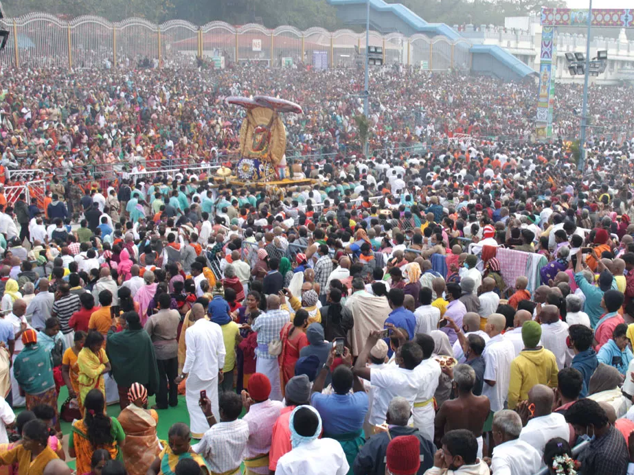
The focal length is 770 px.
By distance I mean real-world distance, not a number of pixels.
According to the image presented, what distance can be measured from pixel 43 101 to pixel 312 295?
2042 centimetres

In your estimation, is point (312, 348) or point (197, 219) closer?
point (312, 348)

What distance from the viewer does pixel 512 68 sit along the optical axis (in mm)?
52067

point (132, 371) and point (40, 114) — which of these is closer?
point (132, 371)

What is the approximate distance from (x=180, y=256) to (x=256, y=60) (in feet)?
93.4

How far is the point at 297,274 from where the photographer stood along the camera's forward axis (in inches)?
383

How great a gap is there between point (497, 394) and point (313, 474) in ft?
8.39

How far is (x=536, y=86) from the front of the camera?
50974 millimetres

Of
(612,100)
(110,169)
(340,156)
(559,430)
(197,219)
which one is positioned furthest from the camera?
(612,100)

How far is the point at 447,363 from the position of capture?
6.33 metres

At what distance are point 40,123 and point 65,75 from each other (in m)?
5.87

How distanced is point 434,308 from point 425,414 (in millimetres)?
2076

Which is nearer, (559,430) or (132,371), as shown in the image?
(559,430)

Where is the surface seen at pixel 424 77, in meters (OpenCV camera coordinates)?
(6.21, -9.19, 44.84)

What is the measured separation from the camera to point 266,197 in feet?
61.0

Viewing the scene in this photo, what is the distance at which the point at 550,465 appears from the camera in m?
4.38

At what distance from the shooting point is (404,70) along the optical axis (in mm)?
44996

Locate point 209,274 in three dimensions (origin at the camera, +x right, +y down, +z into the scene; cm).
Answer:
(-143, 49, 1018)

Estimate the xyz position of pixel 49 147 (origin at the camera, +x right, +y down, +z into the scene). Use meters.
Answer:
(-7.79, -2.63, 22.42)

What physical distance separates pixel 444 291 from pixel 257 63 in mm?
31559

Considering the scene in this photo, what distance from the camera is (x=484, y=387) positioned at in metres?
6.65

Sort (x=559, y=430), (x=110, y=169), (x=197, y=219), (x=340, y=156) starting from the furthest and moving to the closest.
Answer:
(x=340, y=156), (x=110, y=169), (x=197, y=219), (x=559, y=430)

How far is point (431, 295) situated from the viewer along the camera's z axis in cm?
806
